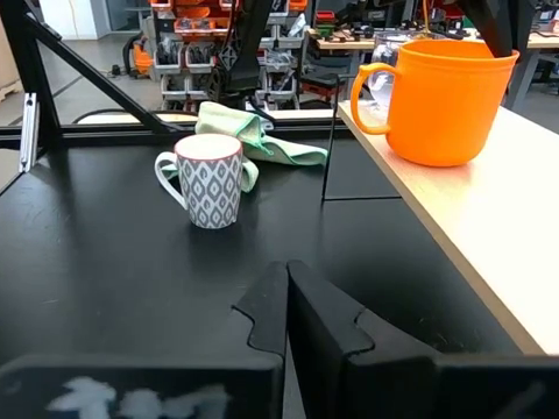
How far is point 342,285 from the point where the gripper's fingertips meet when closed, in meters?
0.322

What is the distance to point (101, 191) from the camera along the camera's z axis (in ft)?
1.853

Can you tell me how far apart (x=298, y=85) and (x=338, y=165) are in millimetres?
2097

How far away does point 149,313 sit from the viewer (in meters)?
0.366

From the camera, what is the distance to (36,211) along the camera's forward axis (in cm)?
51.0

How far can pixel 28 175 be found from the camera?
60.6 cm

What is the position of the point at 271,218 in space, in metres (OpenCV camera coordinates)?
(-0.012, 0.012, 0.523)

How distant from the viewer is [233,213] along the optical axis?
50.1 cm

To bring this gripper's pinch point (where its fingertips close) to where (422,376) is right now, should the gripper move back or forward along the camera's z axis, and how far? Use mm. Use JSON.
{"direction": "back", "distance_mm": 73}

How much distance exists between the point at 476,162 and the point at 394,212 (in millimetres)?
207

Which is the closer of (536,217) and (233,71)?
(536,217)

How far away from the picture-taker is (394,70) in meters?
0.330

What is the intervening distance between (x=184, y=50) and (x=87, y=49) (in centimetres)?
324.4

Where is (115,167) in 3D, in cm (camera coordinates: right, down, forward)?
(-28.7, -7.4, 63.7)

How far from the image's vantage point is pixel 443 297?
0.410m

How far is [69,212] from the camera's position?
51.4 centimetres

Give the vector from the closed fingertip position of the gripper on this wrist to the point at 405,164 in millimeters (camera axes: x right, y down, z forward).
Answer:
(109, -59, 231)

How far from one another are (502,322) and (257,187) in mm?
430

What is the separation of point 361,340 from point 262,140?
591 millimetres

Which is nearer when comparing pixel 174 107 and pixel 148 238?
pixel 148 238

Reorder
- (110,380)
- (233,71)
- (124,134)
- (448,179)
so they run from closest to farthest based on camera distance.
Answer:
(110,380) → (448,179) → (233,71) → (124,134)

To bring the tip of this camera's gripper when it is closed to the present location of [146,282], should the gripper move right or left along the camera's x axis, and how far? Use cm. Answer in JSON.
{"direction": "left", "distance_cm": 14.8}

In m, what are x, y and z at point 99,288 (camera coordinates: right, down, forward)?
(-0.196, 0.085, 0.391)

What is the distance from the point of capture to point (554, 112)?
3.912 m

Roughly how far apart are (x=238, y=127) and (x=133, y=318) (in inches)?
14.00

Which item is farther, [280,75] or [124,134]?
[280,75]

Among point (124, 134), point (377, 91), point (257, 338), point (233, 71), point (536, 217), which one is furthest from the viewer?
point (124, 134)
